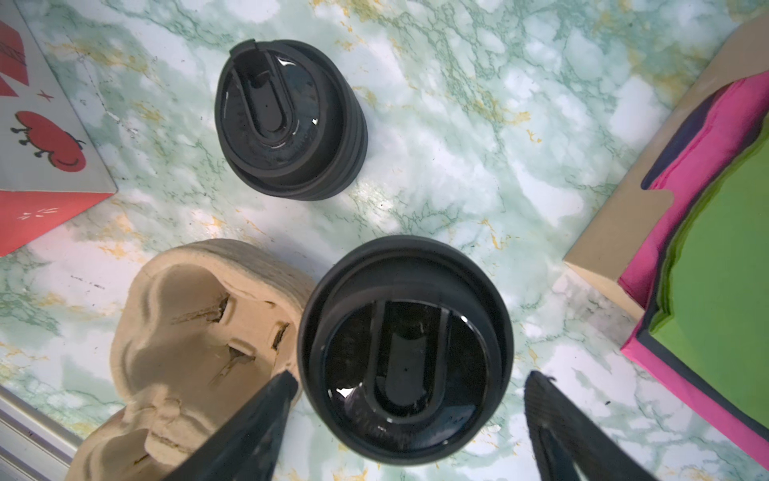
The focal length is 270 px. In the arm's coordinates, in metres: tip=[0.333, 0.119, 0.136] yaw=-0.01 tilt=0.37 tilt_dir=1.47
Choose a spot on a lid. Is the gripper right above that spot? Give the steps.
Lid: at (407, 333)
Where the gripper would land: (403, 384)
Gap right in the image ≈ 0.002 m
Gap up in the image ≈ 0.017 m
Image right, in the arm's axes = (cos(yaw), sin(yaw)) = (cos(-0.01), sin(-0.01)) = (1.000, -0.010)
Image up, in the arm's axes = (-sin(yaw), cos(yaw)) = (0.010, 1.000)
Move = gap right × image right + gap up × image up = 0.002 × (1.000, -0.010) + 0.017 × (0.010, 1.000) = (0.002, 0.017) m
Target = tip + move = (0.333, 0.119) + (0.002, 0.017) = (0.335, 0.136) m
Length of the move = √(0.002² + 0.017²) = 0.017 m
Lined up (within 0.02 m)? 0.017 < 0.02, so yes
